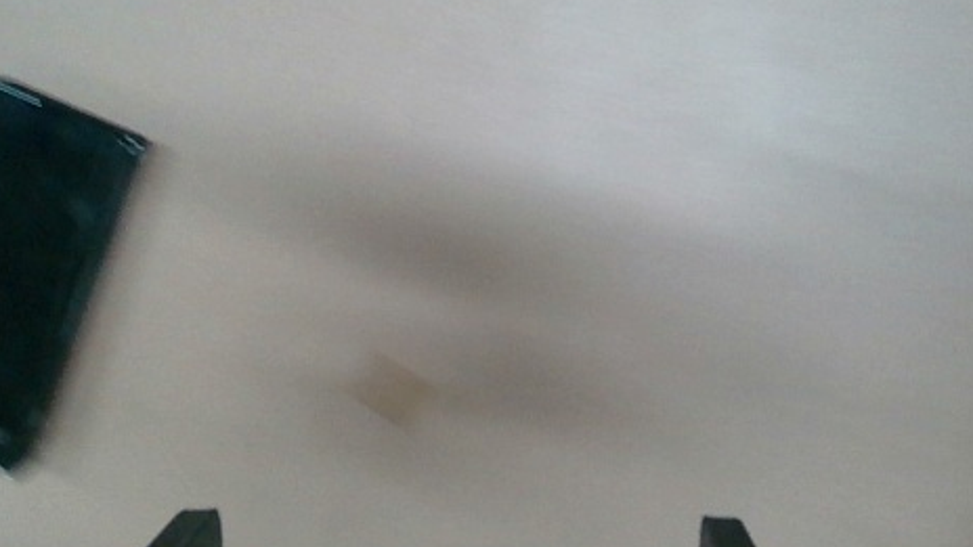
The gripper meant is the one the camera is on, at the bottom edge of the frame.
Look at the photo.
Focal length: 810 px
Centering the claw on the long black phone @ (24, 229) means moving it 7.7 in left and 1.7 in up.
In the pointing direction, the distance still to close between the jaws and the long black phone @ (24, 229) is 7.2 in.
